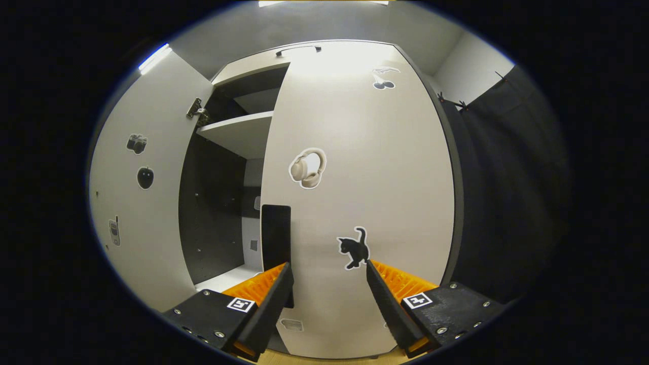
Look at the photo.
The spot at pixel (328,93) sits 21.5 cm from the camera.
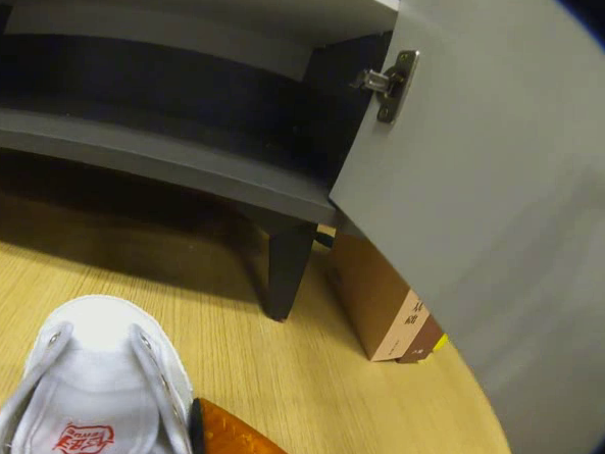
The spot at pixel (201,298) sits 25.8 cm from the camera.
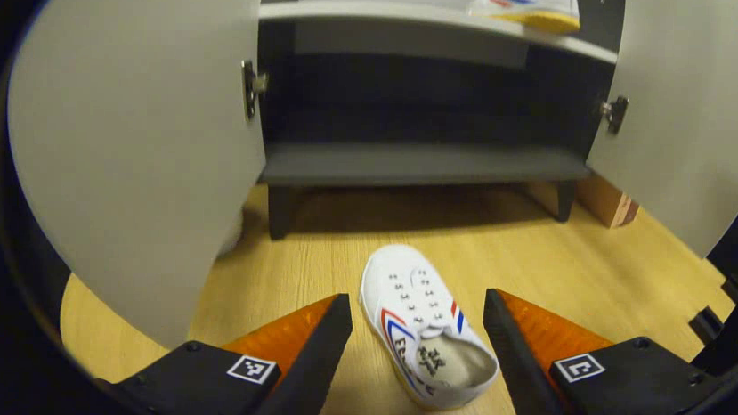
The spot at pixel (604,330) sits 20.2 cm from the camera.
